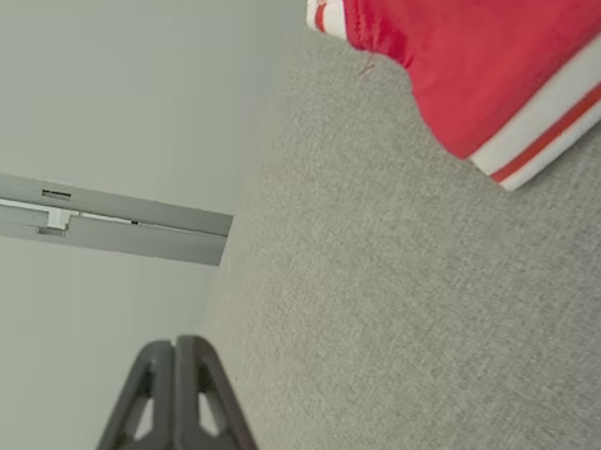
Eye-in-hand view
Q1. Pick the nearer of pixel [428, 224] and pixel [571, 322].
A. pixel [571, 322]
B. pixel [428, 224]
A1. A.

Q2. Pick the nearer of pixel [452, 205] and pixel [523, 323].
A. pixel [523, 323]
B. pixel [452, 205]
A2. A.

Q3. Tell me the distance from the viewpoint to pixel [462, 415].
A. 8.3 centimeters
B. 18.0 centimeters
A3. B.

